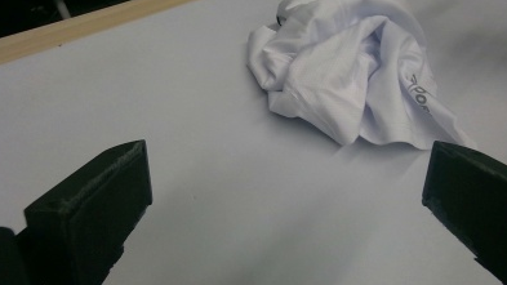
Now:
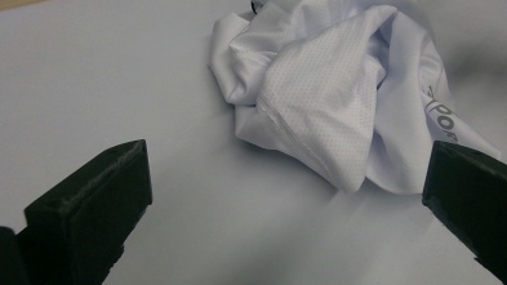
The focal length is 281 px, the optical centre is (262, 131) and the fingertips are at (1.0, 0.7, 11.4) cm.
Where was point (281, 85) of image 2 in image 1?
[300, 74]
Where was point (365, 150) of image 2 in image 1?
[358, 116]
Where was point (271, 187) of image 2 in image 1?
[293, 143]
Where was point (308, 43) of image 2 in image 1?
[318, 45]
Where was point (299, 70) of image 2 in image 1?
[312, 63]
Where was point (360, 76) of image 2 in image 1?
[356, 67]
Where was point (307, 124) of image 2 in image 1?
[317, 98]
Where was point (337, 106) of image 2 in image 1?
[338, 87]
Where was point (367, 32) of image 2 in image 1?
[360, 36]
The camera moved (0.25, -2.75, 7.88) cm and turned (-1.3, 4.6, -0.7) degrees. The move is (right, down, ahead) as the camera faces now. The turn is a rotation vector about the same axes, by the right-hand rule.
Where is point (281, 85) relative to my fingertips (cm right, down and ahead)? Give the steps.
In image 1: (300, 74)
Lens distortion: small
Without the rotation = (300, 74) rotated by (1.3, -4.6, 0.7) degrees = (278, 68)
Parallax in y = 68 - 85 = -17 px
Pixels from centre = 68 - 131 = -63 px
Depth = (focal length * move down - pixels from centre * move ahead) / parallax = (281 * (-2.75) - (-63) * 7.88) / (-17) = (-772.75 - (-496.44)) / (-17) = -276.31 / (-17) = 16.3 cm
Right of the camera = (x - centre x) * depth / focal length = (281 - 262) * 16.3 / 281 = 1.1 cm
Down from the camera = (y - centre y) * depth / focal length = (85 - 131) * 16.3 / 281 = -2.7 cm
From the fingertips = (right, down, depth) - fingertips = (1.1, -2.7, 16.3) - (1.0, 0.7, 11.4) = (0.1, -3.4, 4.9) cm
Between the fingers? no
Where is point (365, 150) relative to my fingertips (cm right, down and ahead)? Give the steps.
In image 1: (358, 116)
Lens distortion: small
Without the rotation = (358, 116) rotated by (1.3, -4.6, 0.7) degrees = (334, 111)
Parallax in y = 111 - 150 = -39 px
Pixels from centre = 111 - 131 = -20 px
Depth = (focal length * move down - pixels from centre * move ahead) / parallax = (281 * (-2.75) - (-20) * 7.88) / (-39) = (-772.75 - (-157.6)) / (-39) = -615.15 / (-39) = 15.8 cm
Right of the camera = (x - centre x) * depth / focal length = (365 - 262) * 15.8 / 281 = 5.8 cm
Down from the camera = (y - centre y) * depth / focal length = (150 - 131) * 15.8 / 281 = 1.1 cm
From the fingertips = (right, down, depth) - fingertips = (5.8, 1.1, 15.8) - (1.0, 0.7, 11.4) = (4.8, 0.4, 4.4) cm
Between the fingers? no
